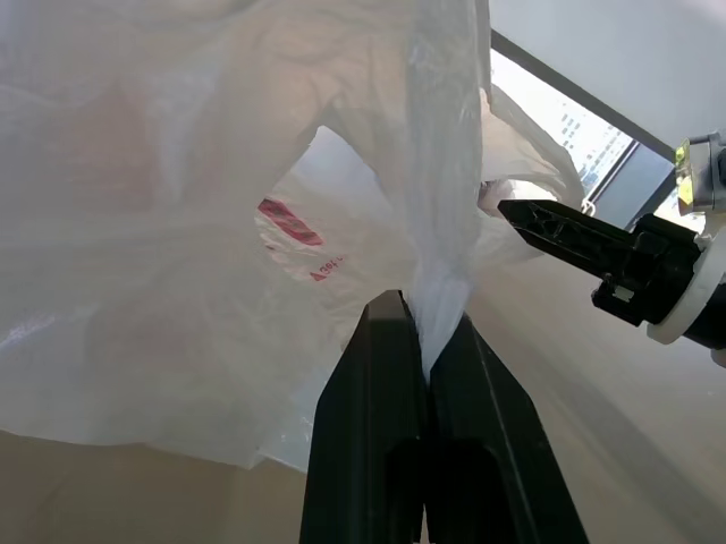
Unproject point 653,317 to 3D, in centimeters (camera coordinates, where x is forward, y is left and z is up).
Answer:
(23.2, -15.3, -2.3)

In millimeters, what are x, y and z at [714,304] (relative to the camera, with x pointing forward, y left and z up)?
(217, -172, -15)

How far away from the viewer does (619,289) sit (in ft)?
0.778

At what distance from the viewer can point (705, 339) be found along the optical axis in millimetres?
230

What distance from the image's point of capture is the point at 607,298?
0.244 metres

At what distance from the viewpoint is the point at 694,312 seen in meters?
0.217

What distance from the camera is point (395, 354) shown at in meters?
0.067

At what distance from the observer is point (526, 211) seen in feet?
0.897

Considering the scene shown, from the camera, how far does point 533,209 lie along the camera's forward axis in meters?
0.278

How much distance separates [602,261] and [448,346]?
20.6 centimetres

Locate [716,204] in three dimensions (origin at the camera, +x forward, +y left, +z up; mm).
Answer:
(227, -182, 36)

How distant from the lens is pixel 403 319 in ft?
0.244

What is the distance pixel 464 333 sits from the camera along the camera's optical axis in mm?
72
